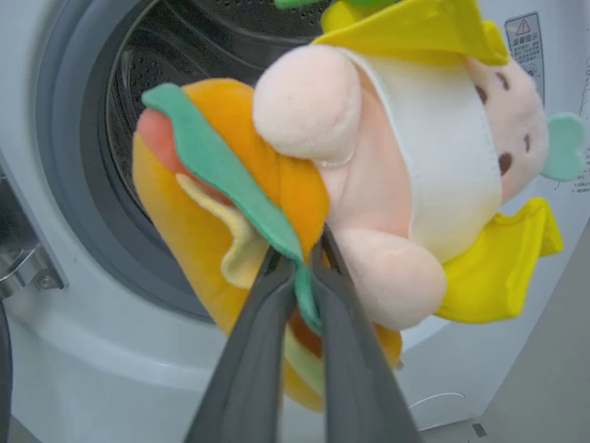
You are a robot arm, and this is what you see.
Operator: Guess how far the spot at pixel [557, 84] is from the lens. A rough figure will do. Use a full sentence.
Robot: The spot at pixel [557, 84] sits 0.22 metres from the camera.
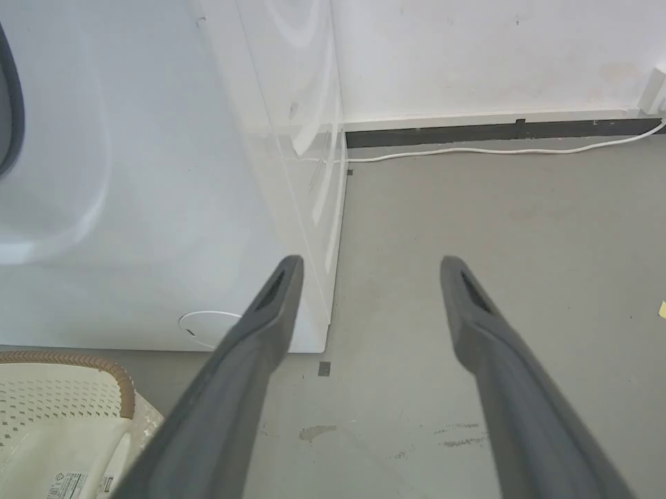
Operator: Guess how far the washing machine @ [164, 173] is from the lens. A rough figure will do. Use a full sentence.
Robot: The washing machine @ [164, 173] sits 0.25 metres from the camera.
